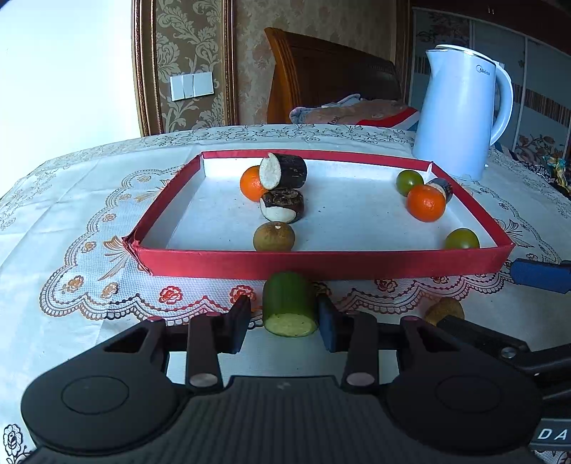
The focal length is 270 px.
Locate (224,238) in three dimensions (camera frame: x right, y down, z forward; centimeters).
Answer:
(-5.1, 0.1, 23.1)

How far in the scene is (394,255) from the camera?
0.170 metres

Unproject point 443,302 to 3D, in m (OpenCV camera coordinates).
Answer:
(0.103, 0.041, 0.145)

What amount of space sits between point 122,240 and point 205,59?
0.907 meters

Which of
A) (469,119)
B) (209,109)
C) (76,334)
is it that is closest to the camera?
(76,334)

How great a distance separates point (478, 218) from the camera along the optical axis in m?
0.230

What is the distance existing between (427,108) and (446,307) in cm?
39.3

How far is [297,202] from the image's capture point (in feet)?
0.783

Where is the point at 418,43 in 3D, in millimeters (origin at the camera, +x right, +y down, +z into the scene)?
(1805, -2575, 2499)

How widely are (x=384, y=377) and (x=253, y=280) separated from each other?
0.362 feet

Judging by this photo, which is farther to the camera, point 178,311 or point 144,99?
point 144,99

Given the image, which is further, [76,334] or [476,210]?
[476,210]

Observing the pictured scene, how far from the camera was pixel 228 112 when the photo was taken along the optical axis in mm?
976

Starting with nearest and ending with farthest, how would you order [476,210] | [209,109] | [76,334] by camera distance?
[76,334] < [476,210] < [209,109]

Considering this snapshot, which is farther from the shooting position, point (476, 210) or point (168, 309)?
point (476, 210)

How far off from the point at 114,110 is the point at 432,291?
0.915 m

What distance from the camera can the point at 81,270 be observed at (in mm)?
190

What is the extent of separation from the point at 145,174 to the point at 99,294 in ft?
0.795

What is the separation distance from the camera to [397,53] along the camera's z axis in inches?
83.16

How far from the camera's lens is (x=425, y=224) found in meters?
0.251

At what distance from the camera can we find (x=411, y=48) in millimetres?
2460

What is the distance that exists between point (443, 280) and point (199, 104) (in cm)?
95.5

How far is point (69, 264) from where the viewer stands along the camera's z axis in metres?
0.194
